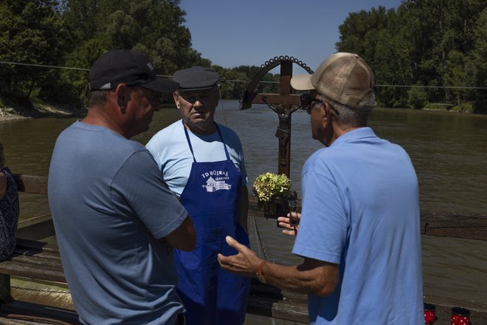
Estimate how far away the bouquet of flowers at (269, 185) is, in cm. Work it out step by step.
Edges: (252, 187), (291, 187)
True size ≈ 31.0 cm
Apparent size = 291 - 252 = 39 px
Focal length ≈ 500 px
Distance = focal length · true size / apparent size = 500 · 31.0 / 39 = 397.4 cm
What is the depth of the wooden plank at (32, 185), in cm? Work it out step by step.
Edges: (15, 181), (47, 184)
True size ≈ 27.6 cm
Apparent size = √((47 - 15)² + (184 - 181)²) = 32 px
Distance = focal length · true size / apparent size = 500 · 27.6 / 32 = 431.2 cm
